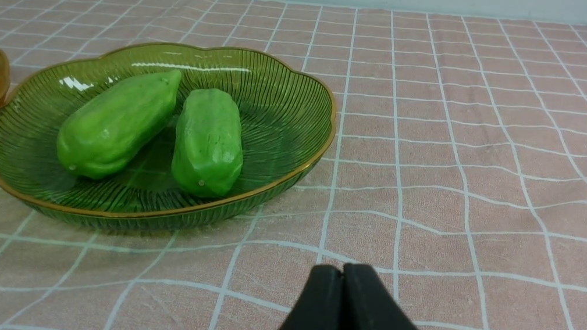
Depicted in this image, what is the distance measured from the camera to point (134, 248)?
1.057ft

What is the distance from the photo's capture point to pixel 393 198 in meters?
0.368

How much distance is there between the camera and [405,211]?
35.7 centimetres

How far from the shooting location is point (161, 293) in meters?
0.294

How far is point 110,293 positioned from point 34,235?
0.074 meters

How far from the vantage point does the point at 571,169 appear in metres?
0.400

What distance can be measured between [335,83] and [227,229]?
0.742 ft

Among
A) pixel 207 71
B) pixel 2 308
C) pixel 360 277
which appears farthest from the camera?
pixel 207 71

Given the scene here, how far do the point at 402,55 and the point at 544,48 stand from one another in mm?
174

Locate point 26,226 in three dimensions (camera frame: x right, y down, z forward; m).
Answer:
(-0.164, 0.038, 0.337)

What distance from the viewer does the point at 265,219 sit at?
1.131 feet

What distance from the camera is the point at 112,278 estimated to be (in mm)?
303

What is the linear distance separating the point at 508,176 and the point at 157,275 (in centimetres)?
26.0

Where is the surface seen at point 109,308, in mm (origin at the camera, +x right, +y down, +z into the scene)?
(-97, 76, 286)

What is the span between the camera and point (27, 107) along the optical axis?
16.06 inches

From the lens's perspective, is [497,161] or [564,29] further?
[564,29]

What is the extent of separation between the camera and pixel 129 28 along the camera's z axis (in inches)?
23.67

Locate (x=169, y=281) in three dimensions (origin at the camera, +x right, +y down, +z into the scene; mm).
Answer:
(-70, 65, 301)

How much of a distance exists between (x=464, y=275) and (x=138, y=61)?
1.053 ft

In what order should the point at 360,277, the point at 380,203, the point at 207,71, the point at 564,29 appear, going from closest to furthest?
the point at 360,277, the point at 380,203, the point at 207,71, the point at 564,29

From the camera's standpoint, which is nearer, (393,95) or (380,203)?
(380,203)

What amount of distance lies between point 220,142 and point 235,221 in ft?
0.175

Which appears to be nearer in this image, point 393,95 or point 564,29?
point 393,95
